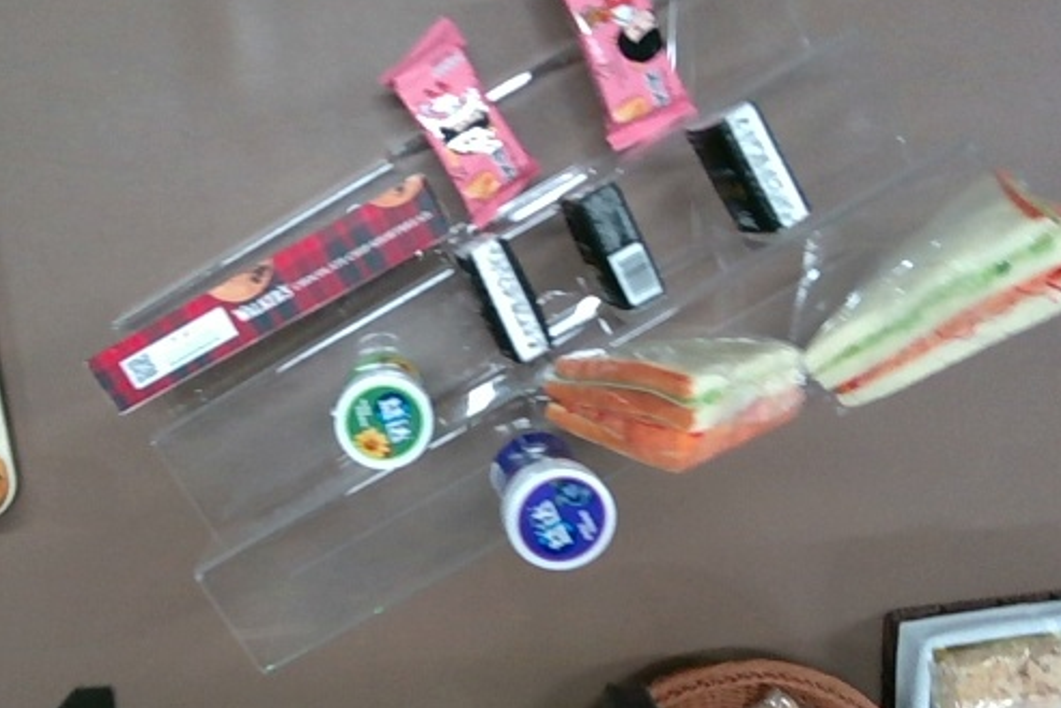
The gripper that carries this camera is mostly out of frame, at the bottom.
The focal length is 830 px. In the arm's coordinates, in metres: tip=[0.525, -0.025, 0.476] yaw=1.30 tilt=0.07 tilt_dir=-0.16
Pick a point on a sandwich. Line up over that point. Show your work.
Sandwich: pixel (1001, 261)
Going straight down, the gripper lands at: (400, 391)
Offset right in the picture: about 0.291 m
Offset up in the picture: about 0.066 m
Picture right, in the arm's axes = (cos(yaw), sin(yaw)) = (cos(1.30), sin(1.30)) = (0.267, 0.964)
Picture up, in the arm's axes = (-sin(yaw), cos(yaw)) = (-0.964, 0.267)
Move = offset right * picture right + offset up * picture up = 0.291 * (0.267, 0.964) + 0.066 * (-0.964, 0.267) = (0.014, 0.298) m
New position = tip + move = (0.525, -0.025) + (0.014, 0.298) = (0.539, 0.273) m
Length of the move = sqrt(0.014^2 + 0.298^2) = 0.298 m
Lined up to begin with (within 0.02 m)? 0.298 >= 0.02, so no
